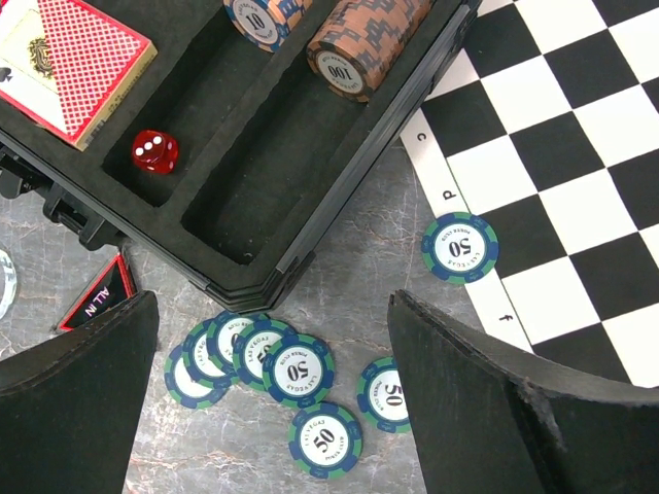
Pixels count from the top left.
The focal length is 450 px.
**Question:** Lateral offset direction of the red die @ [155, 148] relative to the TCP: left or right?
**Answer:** left

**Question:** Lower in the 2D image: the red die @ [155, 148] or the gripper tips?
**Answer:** the gripper tips

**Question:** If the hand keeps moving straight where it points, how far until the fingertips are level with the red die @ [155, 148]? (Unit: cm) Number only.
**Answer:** 9.8

